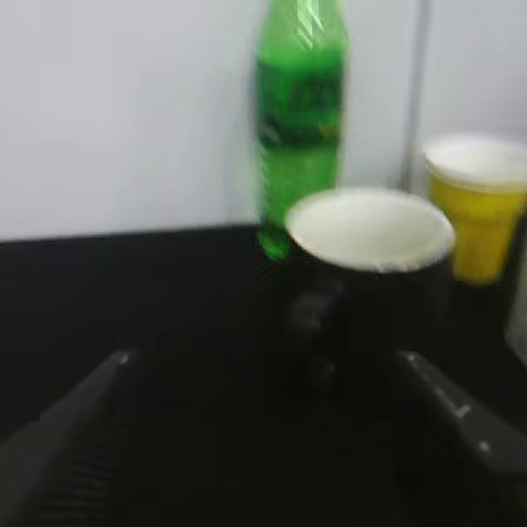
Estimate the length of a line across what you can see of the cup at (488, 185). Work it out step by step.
Real size ≈ 8.9 cm
Endpoints: (480, 136), (503, 266)
Size in pixels = √((503 − 480)² + (266 − 136)²) = 132 px
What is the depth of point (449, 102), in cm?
41.1
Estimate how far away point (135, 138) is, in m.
0.406
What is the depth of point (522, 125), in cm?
42.6
